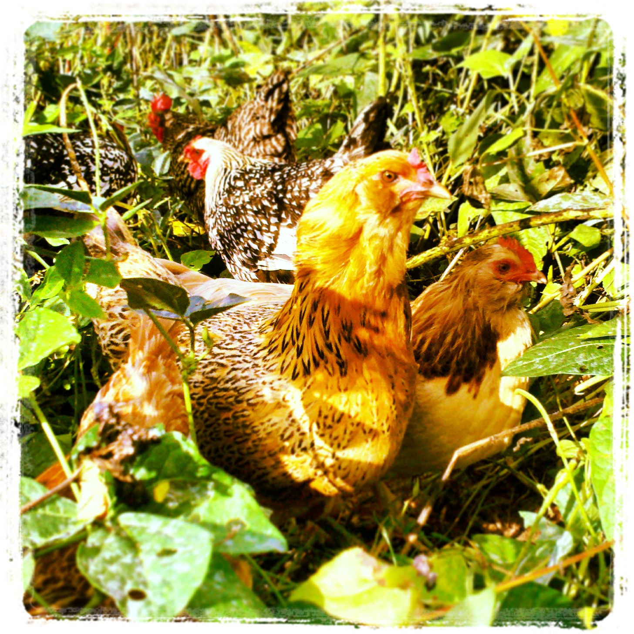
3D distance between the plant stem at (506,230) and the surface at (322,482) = 12 in.
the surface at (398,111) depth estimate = 49 in.
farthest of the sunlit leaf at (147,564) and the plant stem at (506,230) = The plant stem.
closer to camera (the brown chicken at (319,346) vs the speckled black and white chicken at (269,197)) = The brown chicken.
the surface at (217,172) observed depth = 50 in.
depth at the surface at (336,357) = 31 in.
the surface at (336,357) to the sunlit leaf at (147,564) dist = 9 in.
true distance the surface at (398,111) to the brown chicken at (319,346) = 22 in.
